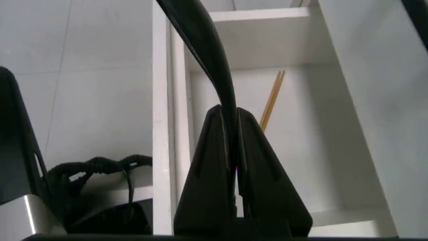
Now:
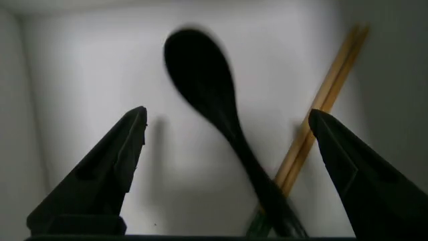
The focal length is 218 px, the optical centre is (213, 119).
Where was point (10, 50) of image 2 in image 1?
[191, 83]
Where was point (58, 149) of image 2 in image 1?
[201, 117]
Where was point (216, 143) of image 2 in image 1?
[259, 121]
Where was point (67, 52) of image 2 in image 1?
[208, 85]
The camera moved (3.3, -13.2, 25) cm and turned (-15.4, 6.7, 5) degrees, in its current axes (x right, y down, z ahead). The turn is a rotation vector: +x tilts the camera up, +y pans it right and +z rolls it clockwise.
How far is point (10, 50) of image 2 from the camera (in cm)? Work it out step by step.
In image 1: (191, 83)
Lens distortion: small
Corrected for the turn = (191, 83) rotated by (15.4, -6.7, -5) degrees = (155, 20)
Shift in x = 155 − 10 = 145 px
Pixels from centre = 155 − 213 = -58 px
Depth = (focal length × move right − pixels from centre × move ahead) ÷ shift = (218 × 3.3 − (-58) × 25) ÷ 145 = (719.4 − (-1450)) ÷ 145 = 2169.4 ÷ 145 = 15.0 cm
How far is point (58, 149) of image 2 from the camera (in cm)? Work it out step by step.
In image 1: (201, 117)
Lens distortion: small
Corrected for the turn = (201, 117) rotated by (15.4, -6.7, -5) degrees = (171, 59)
Shift in x = 171 − 58 = 113 px
Pixels from centre = 171 − 213 = -42 px
Depth = (focal length × move right − pixels from centre × move ahead) ÷ shift = (218 × 3.3 − (-42) × 25) ÷ 113 = (719.4 − (-1050)) ÷ 113 = 1769.4 ÷ 113 = 15.7 cm
